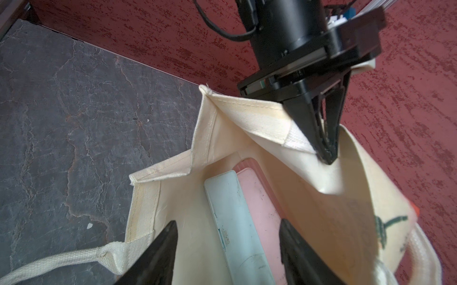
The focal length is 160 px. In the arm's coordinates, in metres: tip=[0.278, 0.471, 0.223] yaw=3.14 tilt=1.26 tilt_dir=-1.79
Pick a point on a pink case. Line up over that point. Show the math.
Pink case: at (259, 204)
Where the gripper would land: (142, 265)
Error right in the image: about 0.171 m
Error up in the image: about 0.095 m
Image right, in the arm's axes = (cos(yaw), sin(yaw)) = (cos(3.14), sin(3.14)) = (-1.000, 0.002)
Image up, in the arm's axes = (-sin(yaw), cos(yaw)) = (-0.002, -1.000)
Move = error right * image right + error up * image up = 0.171 * (-1.000, 0.002) + 0.095 * (-0.002, -1.000) = (-0.171, -0.095) m
Goal = tip + move = (0.278, 0.471) + (-0.171, -0.095) = (0.107, 0.376) m
Distance to move = sqrt((-0.171)^2 + (-0.095)^2) = 0.196 m
Lined up before moving (within 0.02 m)? 0.196 >= 0.02, so no
